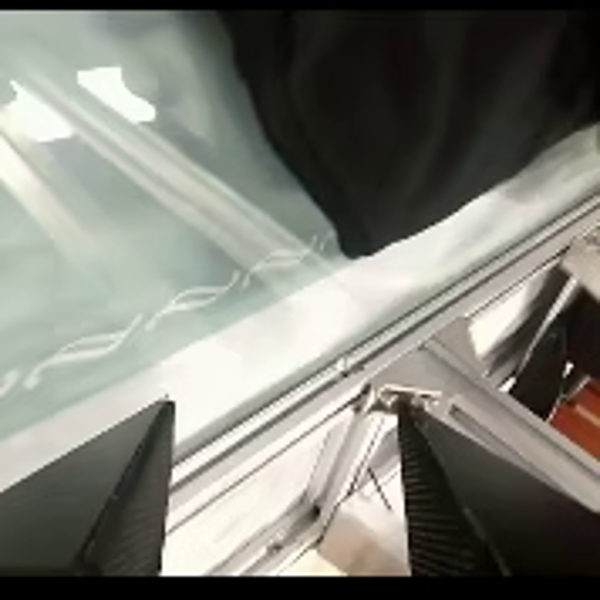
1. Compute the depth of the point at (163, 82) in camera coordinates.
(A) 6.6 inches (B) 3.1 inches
A
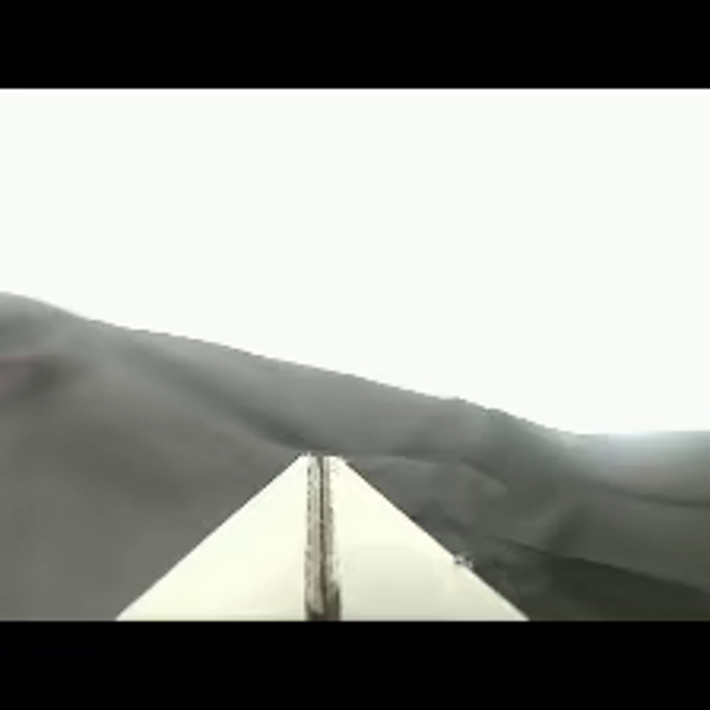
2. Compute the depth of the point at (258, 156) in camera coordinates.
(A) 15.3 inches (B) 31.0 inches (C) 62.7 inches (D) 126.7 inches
A
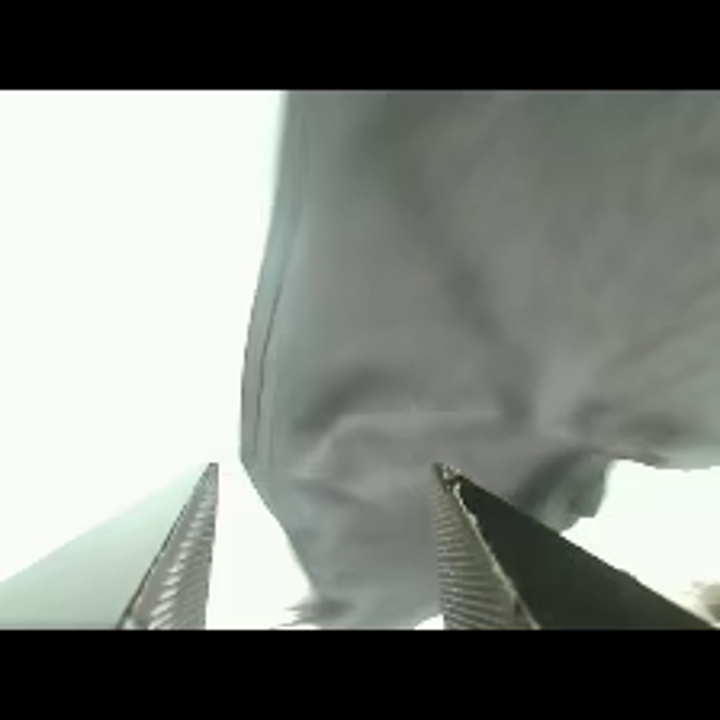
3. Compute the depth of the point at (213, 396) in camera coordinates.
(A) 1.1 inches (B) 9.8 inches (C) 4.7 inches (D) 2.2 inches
B
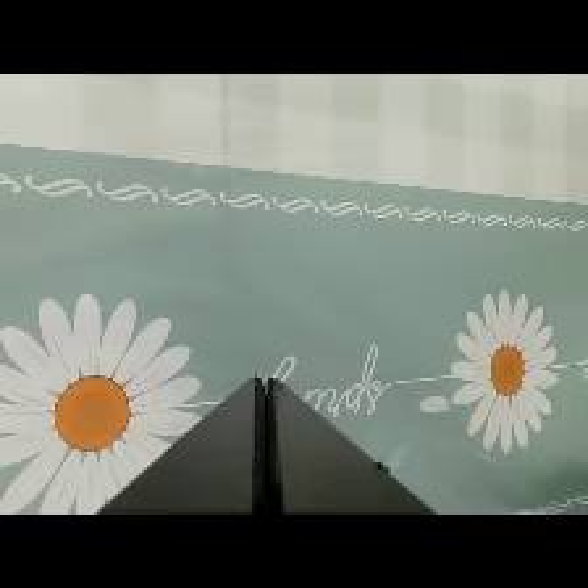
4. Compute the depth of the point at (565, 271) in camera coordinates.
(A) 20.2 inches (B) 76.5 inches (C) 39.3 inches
A
